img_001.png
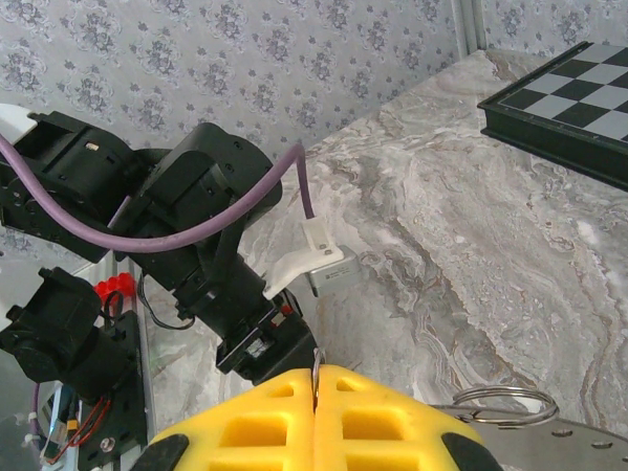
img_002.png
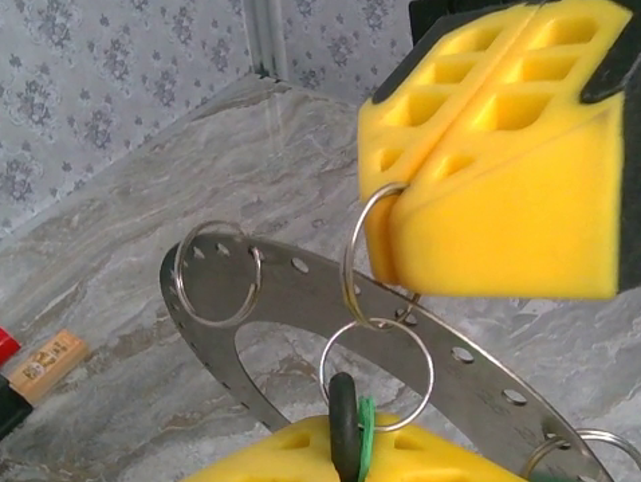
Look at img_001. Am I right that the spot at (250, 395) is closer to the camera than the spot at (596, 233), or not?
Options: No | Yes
Yes
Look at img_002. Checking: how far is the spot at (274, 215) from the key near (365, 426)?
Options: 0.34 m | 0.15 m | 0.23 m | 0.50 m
0.50 m
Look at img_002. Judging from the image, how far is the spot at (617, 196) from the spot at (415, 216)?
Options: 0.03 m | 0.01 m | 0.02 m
0.03 m
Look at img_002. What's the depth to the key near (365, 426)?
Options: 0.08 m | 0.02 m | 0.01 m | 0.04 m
0.08 m
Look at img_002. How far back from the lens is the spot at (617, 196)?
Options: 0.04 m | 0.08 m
0.08 m
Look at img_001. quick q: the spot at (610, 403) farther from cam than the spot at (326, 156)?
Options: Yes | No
No
